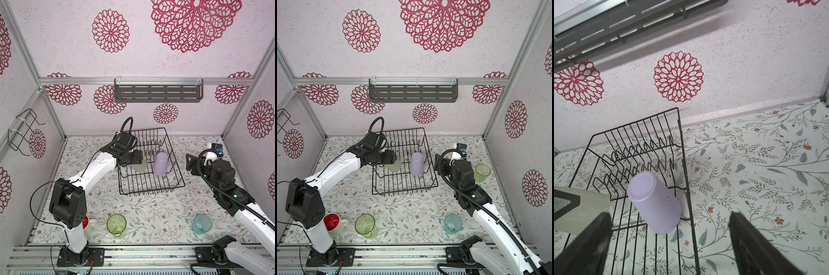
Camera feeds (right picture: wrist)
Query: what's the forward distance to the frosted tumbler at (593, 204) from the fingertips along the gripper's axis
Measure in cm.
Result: Roughly 16 centimetres ahead of the tips.
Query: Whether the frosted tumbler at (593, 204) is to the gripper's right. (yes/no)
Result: no
